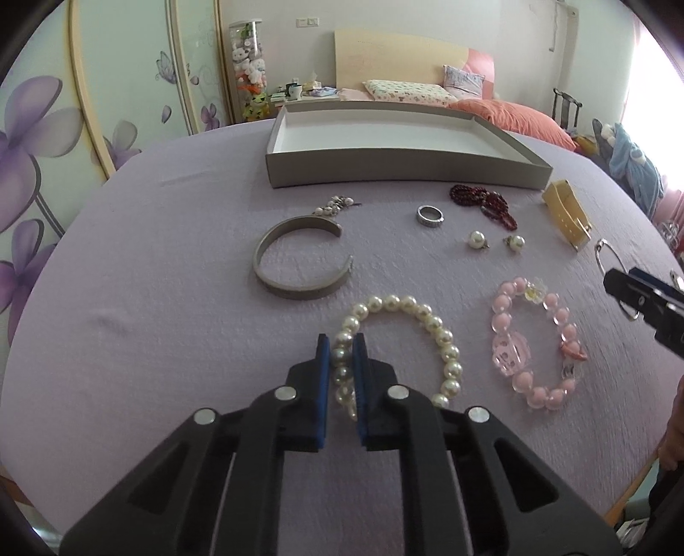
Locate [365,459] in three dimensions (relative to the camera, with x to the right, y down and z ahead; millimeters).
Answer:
(11, 79, 95)

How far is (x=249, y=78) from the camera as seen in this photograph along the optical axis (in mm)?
1442

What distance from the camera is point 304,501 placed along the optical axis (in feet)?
0.269

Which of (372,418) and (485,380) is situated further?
(485,380)

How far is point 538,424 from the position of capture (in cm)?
9.5

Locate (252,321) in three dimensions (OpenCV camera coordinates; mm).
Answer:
(-50, 24, 140)

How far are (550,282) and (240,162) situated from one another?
333mm

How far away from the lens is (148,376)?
11.4cm

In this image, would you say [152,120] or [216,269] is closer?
[216,269]

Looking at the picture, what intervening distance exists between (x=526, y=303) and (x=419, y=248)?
8.6 cm

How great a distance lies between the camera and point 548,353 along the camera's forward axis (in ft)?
0.394

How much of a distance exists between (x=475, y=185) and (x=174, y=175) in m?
0.357

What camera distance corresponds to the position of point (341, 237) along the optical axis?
0.183m

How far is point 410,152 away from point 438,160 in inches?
1.21

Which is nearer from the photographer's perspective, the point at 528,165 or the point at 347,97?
the point at 528,165

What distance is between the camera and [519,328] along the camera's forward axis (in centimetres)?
13.3

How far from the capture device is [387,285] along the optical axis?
0.512 feet

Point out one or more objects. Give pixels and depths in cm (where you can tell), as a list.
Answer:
- pink bead bracelet (535, 342)
- lilac cloth (171, 342): 12.9 cm
- pearl bracelet (432, 325)
